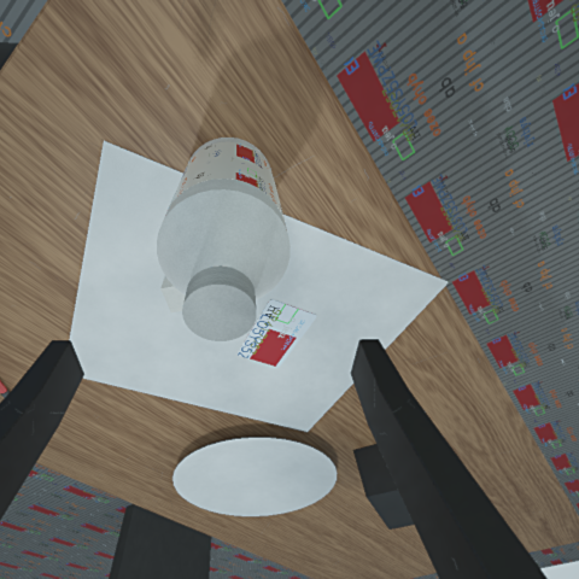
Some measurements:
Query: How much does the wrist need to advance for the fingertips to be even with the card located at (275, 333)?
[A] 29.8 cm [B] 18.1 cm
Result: B
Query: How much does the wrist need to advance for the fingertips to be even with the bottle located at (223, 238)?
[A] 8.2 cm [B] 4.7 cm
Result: B
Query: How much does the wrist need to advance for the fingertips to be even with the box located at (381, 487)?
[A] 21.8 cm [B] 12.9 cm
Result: B
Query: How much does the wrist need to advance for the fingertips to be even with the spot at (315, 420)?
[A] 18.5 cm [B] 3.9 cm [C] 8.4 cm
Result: A
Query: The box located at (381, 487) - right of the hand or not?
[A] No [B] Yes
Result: B
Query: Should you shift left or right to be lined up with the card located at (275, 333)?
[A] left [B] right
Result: B
